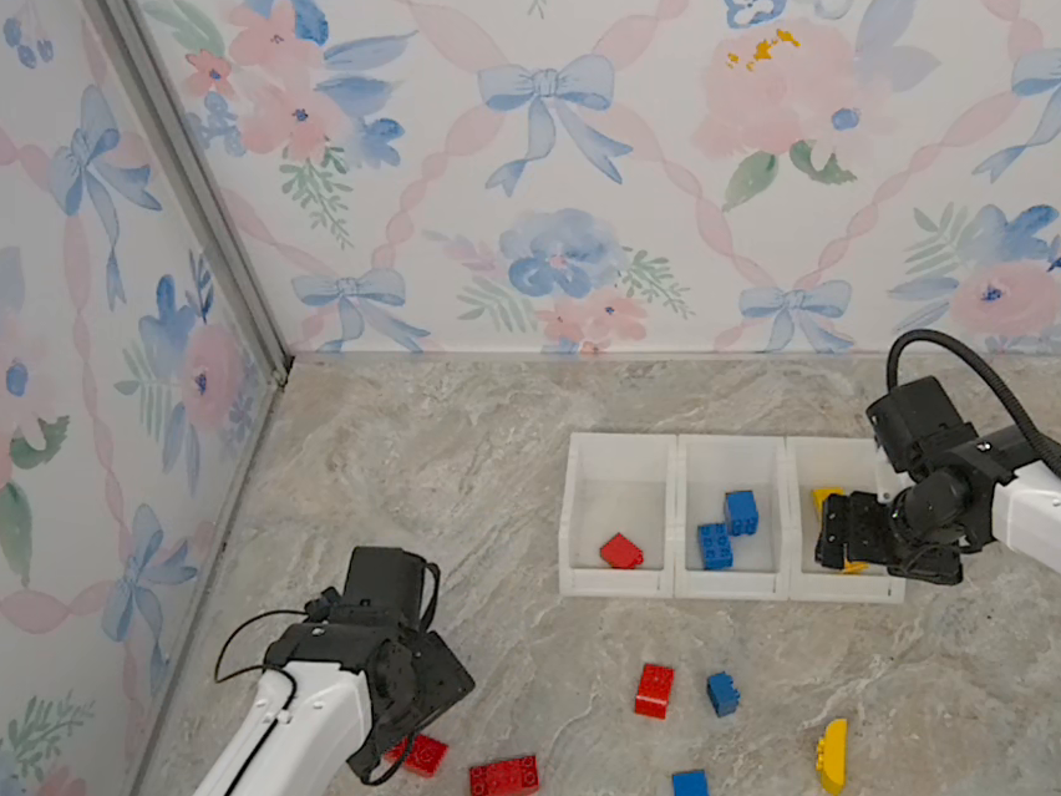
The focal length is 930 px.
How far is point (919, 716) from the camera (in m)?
0.927
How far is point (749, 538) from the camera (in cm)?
105.3
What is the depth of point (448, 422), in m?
1.165
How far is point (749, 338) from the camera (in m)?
1.245
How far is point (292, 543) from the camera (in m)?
1.056
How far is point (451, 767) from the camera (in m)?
0.888
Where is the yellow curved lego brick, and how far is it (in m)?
(834, 746), 0.876 m
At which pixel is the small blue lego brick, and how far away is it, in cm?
(722, 691), 92.8 cm
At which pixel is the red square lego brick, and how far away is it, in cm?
(655, 680), 93.1 cm
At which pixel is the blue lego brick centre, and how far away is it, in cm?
(694, 792), 87.3 cm
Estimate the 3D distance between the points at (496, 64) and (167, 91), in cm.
33.8
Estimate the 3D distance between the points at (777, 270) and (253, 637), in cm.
73.6
